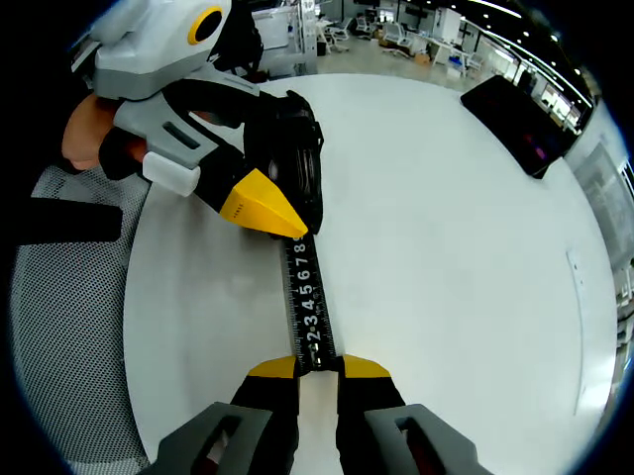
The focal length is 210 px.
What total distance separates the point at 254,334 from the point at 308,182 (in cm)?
10.9

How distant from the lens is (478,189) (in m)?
0.18

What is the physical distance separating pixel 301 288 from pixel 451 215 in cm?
15.4

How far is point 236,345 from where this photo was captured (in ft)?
0.43

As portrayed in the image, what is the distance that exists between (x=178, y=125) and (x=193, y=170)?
0.03 m

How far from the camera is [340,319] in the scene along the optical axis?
0.14 metres

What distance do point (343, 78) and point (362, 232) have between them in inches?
13.52

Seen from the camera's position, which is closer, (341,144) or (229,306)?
(229,306)

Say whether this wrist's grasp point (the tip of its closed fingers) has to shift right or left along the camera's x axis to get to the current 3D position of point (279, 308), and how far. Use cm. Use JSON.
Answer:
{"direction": "left", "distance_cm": 3.3}

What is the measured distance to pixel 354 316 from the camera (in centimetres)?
13.9

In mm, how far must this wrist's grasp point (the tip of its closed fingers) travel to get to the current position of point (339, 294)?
39

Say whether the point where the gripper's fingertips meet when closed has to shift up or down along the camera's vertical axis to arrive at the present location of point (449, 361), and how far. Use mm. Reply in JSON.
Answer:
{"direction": "down", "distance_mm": 22}

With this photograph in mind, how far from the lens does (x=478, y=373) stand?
0.374ft

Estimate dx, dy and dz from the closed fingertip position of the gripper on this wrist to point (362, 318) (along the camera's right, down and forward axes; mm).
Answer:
(25, -16, 13)

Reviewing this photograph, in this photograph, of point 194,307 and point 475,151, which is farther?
point 475,151

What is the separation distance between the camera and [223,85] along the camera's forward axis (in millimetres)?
111

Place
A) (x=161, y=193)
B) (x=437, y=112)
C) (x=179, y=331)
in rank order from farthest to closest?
(x=437, y=112)
(x=161, y=193)
(x=179, y=331)

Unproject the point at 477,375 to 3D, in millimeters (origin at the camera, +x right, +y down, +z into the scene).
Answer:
(130, 102, 113)

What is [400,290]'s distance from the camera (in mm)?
145

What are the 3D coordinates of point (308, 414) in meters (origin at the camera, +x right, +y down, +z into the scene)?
(-0.008, 0.110, 0.111)

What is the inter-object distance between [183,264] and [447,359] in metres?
0.23

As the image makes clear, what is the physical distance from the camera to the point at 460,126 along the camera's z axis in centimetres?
23.5

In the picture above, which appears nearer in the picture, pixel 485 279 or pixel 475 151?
pixel 485 279

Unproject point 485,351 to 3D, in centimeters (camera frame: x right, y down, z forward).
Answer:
(14.0, 8.4, 12.1)

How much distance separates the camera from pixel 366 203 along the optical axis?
0.17m

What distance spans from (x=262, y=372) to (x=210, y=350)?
78 millimetres

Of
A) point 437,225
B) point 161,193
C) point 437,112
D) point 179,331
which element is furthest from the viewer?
point 437,112
